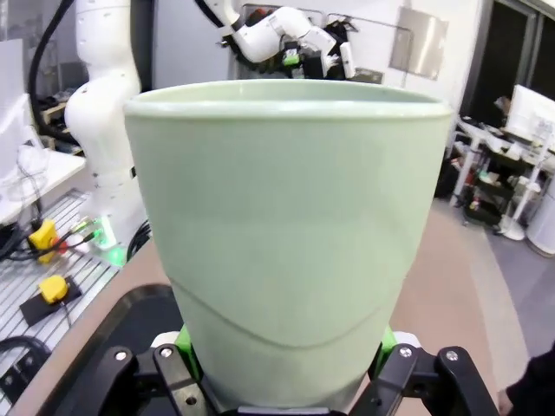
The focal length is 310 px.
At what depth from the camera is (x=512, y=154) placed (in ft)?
6.66

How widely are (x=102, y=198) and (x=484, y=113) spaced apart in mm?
4221

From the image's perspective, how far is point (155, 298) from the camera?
413mm

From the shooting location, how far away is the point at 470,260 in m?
1.93

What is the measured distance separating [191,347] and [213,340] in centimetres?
3.0

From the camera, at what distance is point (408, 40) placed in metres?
3.00

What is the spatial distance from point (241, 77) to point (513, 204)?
3375mm

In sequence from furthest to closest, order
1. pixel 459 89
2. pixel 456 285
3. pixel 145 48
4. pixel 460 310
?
pixel 145 48 > pixel 459 89 > pixel 456 285 > pixel 460 310

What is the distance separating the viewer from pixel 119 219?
0.64 metres

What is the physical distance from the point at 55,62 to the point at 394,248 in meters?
3.60

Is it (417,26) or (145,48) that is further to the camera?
(145,48)

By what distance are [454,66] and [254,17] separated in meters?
2.43

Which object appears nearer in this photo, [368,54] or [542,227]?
[542,227]

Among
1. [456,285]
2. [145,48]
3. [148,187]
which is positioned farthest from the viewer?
[145,48]

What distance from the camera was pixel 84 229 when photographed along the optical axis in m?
0.64

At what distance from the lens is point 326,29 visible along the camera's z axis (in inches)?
122.01

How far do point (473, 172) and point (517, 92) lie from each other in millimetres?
828

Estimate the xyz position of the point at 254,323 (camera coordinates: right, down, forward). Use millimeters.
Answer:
(-6, 24, 70)

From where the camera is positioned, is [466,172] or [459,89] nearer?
[466,172]

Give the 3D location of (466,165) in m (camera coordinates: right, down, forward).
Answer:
(1.616, -0.466, 2.353)

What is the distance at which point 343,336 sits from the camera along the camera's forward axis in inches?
3.02

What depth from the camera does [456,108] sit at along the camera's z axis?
3.29 m

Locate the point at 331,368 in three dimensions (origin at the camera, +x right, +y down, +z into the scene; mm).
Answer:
(15, 43, 84)
